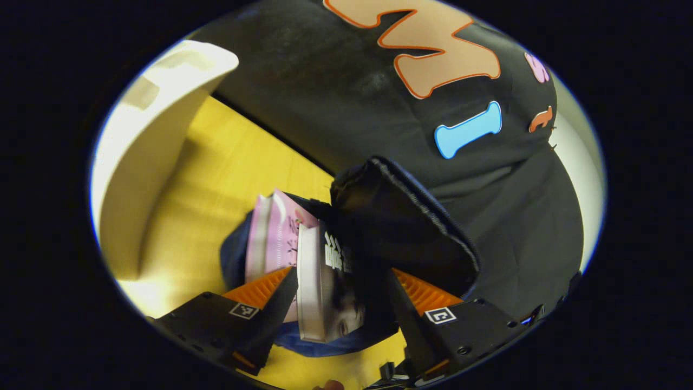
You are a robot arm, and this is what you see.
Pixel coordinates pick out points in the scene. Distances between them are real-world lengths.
**how far away is pixel 452,300 from pixel 413,287**
32 mm

**Work out how far pixel 456,196 is from the camera's viewpoint.**
529 mm

**What's the depth to pixel 413,287?**
98 mm

